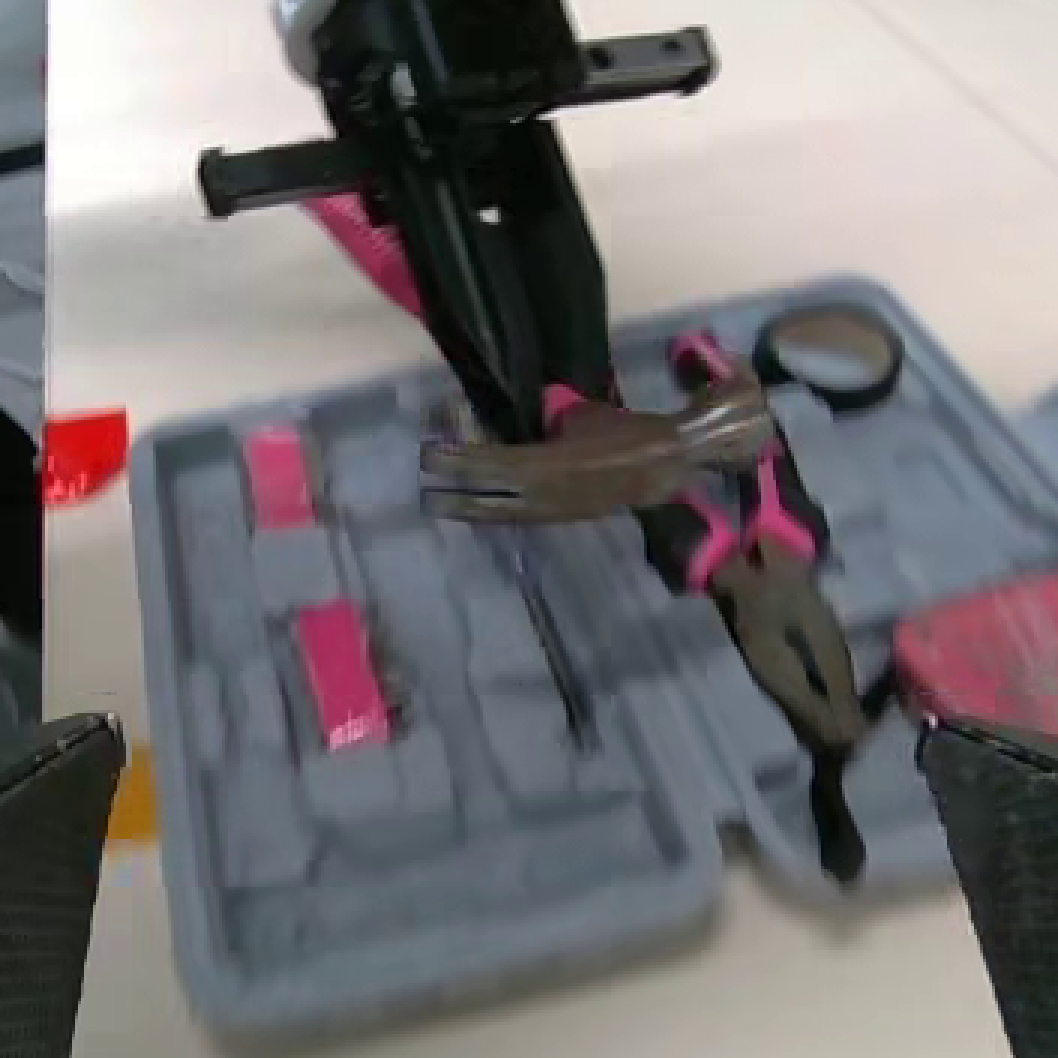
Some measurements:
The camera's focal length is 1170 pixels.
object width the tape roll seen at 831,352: 44 mm.
